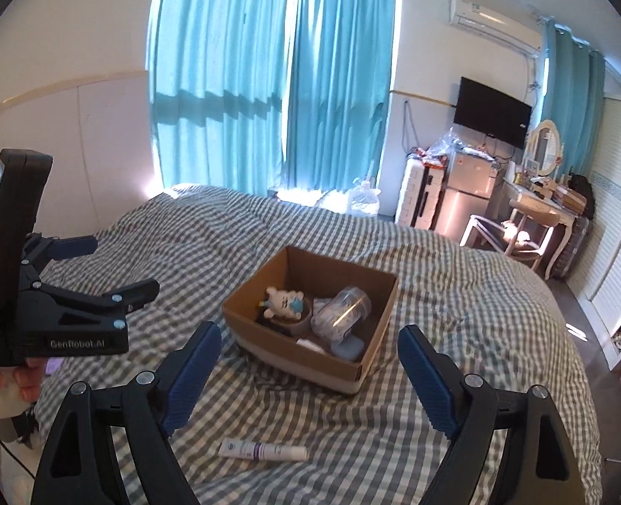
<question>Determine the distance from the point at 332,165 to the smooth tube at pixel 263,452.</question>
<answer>245cm.</answer>
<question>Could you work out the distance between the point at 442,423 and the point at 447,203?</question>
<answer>210cm.</answer>
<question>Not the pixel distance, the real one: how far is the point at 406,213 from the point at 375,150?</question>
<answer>70cm.</answer>
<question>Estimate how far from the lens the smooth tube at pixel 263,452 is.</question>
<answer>25cm.</answer>
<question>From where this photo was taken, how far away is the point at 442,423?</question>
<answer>6cm.</answer>
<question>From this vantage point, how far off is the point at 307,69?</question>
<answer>196cm.</answer>
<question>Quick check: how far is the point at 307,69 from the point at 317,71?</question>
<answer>10cm.</answer>
